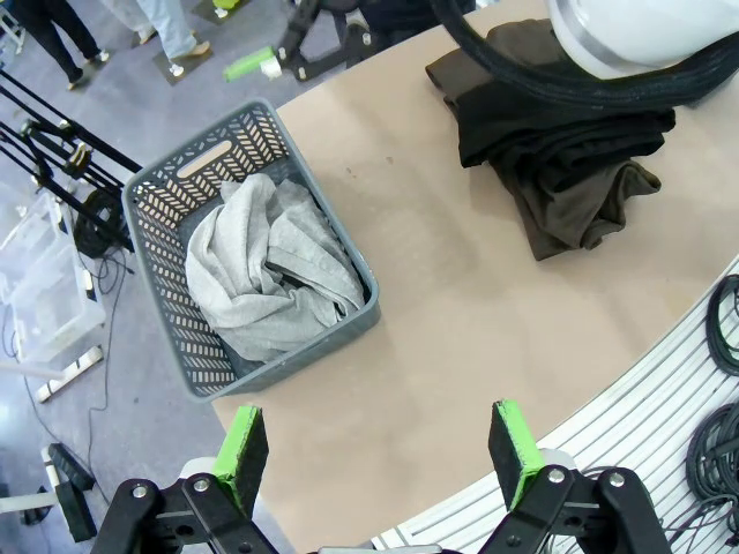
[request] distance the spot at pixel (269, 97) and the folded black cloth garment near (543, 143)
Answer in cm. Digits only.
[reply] 159.4
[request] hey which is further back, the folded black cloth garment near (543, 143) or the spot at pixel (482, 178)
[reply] spot at pixel (482, 178)
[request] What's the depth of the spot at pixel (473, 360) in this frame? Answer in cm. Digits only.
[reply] 48.1
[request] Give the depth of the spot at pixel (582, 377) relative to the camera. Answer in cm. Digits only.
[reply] 45.6
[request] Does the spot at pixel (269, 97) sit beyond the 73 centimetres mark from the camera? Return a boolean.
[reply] True
